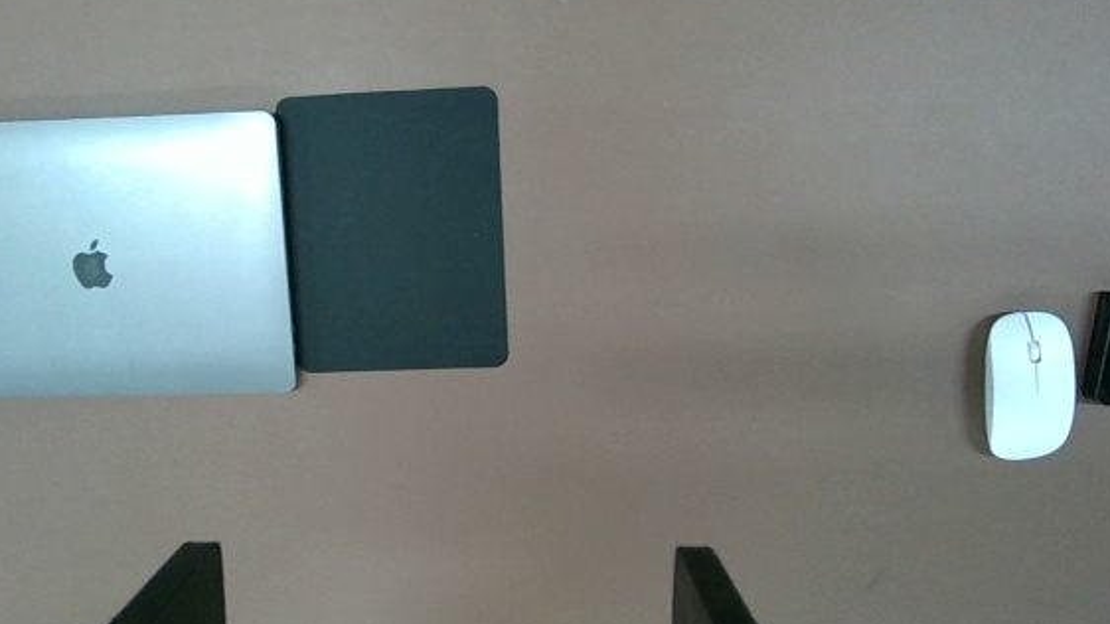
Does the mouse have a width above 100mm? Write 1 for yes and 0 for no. 0
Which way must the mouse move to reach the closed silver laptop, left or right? Left
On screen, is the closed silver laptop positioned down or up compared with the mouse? Up
